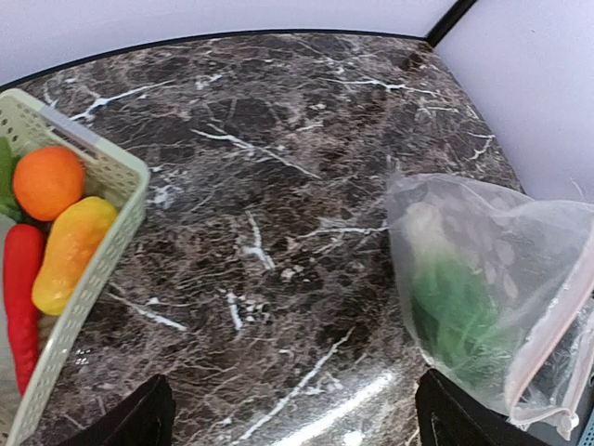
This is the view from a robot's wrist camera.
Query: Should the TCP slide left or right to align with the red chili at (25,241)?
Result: left
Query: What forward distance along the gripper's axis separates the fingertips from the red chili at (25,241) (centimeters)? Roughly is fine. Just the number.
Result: 13
